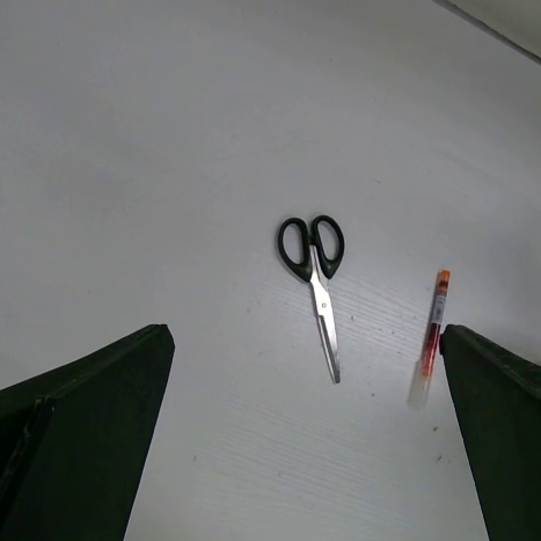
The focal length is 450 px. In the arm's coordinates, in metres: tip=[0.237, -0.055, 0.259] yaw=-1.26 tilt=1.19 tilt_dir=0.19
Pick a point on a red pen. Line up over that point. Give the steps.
Red pen: at (433, 324)
Going straight down, the gripper lands at: (229, 383)
Offset right in the picture ~ 0.194 m
Offset up in the picture ~ 0.059 m
Picture right, in the arm's axes = (cos(yaw), sin(yaw)) = (cos(-1.26), sin(-1.26)) = (0.306, -0.952)
Picture up, in the arm's axes = (-sin(yaw), cos(yaw)) = (0.952, 0.306)
Move = offset right * picture right + offset up * picture up = 0.194 * (0.306, -0.952) + 0.059 * (0.952, 0.306) = (0.116, -0.167) m
Target = tip + move = (0.237, -0.055) + (0.116, -0.167) = (0.353, -0.222) m
Length of the move = sqrt(0.116**2 + (-0.167)**2) = 0.203 m
Lined up before moving (within 0.02 m)? 0.203 >= 0.02, so no
